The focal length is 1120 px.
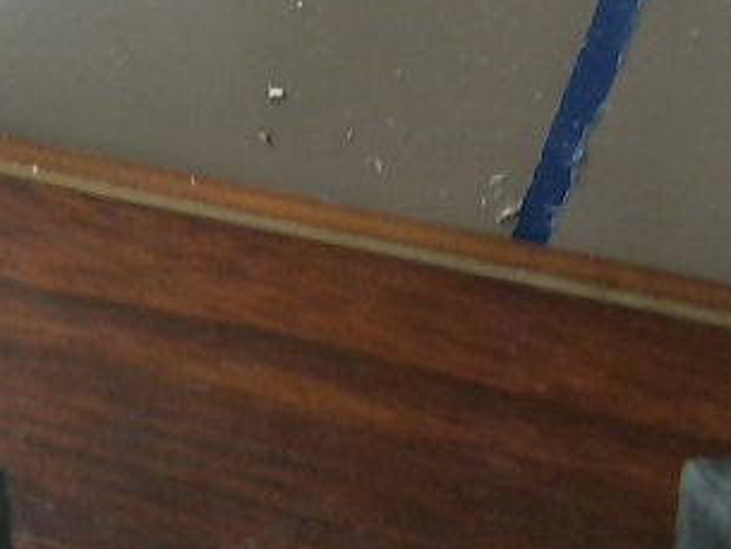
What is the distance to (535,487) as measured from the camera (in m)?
0.231

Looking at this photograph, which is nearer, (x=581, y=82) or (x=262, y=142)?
(x=581, y=82)

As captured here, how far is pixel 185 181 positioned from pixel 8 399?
81mm

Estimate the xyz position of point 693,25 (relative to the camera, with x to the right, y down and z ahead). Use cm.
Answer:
(7.1, -5.4, 24.7)

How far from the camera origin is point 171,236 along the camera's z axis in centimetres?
26.5

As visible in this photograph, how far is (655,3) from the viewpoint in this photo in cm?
24.4

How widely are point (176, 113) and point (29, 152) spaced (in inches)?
1.53

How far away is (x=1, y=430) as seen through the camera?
0.215 metres

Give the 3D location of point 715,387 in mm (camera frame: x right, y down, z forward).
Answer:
(78, 25, 263)

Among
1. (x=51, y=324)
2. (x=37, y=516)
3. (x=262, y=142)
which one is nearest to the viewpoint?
(x=37, y=516)

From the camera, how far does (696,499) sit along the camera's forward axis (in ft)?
0.466

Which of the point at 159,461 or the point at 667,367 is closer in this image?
the point at 159,461

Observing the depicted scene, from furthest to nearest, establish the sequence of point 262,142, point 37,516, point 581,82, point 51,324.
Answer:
point 262,142 > point 581,82 > point 51,324 > point 37,516

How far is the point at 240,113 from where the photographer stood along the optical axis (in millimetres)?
274

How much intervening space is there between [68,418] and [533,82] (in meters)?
0.128

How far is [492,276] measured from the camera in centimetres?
27.7

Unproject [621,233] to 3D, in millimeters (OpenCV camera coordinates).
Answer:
(63, -10, 285)

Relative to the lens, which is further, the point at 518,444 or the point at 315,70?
the point at 315,70

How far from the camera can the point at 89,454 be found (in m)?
0.215

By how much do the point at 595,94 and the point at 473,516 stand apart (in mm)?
101

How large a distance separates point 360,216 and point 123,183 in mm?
60

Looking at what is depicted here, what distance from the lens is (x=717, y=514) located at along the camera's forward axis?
135 millimetres

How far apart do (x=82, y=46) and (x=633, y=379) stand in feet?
0.496
